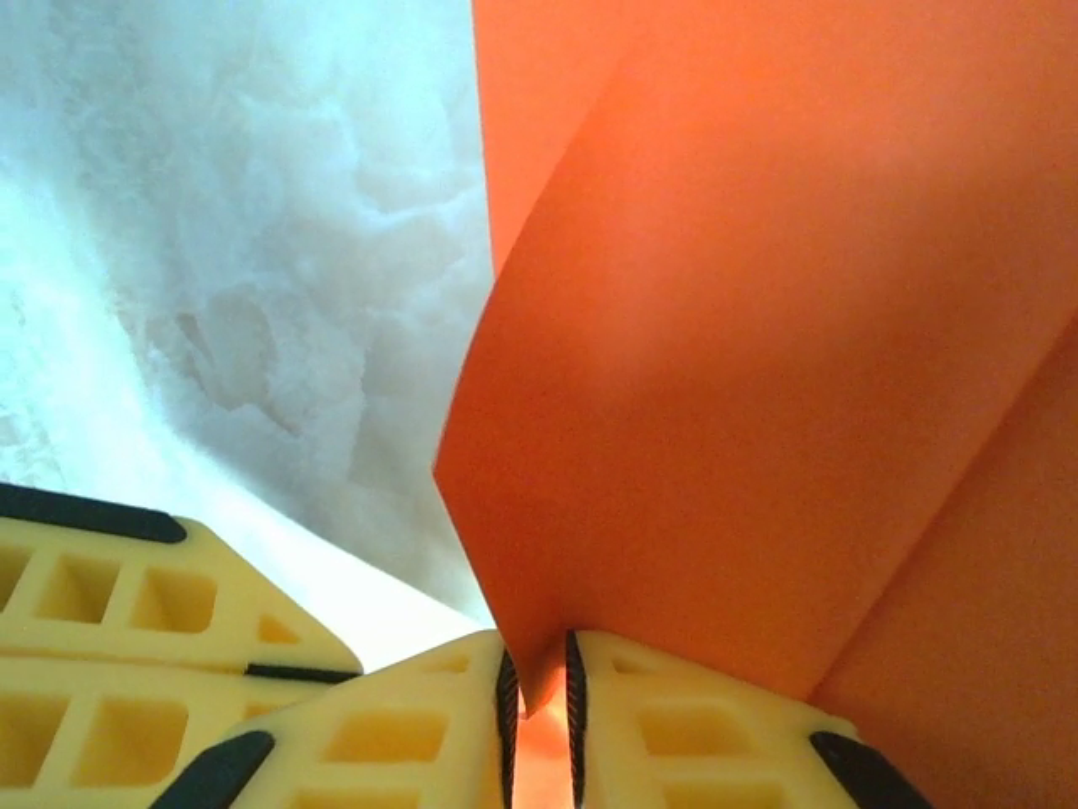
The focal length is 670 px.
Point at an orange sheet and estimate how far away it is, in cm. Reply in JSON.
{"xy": [787, 285], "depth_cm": 6.0}
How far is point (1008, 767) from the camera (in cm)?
6.1
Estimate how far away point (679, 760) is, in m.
0.060
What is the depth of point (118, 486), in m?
0.213
